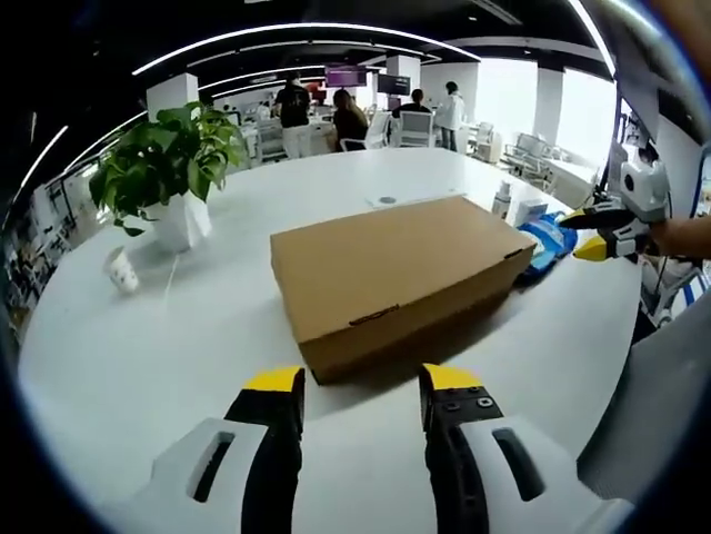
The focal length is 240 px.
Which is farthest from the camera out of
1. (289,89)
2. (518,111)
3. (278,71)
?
(278,71)

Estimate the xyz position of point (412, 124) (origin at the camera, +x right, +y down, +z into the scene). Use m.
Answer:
(0.657, -1.879, 2.667)

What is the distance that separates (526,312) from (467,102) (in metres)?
5.27

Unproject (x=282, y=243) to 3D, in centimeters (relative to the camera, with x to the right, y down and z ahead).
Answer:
(-8.9, -2.4, 24.7)

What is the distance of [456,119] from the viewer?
2.81m

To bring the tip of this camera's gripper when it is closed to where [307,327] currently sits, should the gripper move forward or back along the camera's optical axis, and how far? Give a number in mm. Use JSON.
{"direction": "forward", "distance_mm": 36}

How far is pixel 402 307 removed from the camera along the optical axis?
17.5 cm

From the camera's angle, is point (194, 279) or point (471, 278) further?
point (194, 279)

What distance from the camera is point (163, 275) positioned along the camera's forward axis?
0.34 m

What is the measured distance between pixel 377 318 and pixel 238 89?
6.97m

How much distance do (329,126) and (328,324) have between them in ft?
10.34

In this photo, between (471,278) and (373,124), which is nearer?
(471,278)

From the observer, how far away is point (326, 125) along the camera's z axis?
265.7 cm

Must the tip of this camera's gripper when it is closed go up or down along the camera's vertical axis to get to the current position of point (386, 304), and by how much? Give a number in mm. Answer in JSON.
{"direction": "up", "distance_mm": 21}

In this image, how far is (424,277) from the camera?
199mm

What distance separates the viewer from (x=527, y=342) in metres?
0.23

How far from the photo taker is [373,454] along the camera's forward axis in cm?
15.7

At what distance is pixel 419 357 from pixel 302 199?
478 mm

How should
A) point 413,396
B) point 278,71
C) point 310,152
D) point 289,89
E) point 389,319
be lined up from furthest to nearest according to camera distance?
point 278,71 → point 310,152 → point 289,89 → point 413,396 → point 389,319

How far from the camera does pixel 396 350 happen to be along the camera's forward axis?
9.09 inches

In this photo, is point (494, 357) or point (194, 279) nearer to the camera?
point (494, 357)

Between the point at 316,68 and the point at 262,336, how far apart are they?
6.74m

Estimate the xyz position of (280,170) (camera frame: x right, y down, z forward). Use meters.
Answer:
(-0.320, -0.363, 0.811)

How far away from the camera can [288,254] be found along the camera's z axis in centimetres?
23.1

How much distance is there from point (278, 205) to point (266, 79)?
20.902ft

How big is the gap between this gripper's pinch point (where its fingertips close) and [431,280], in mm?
100

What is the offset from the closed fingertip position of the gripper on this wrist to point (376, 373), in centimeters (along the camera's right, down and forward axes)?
(1.6, 6.1, 9.9)
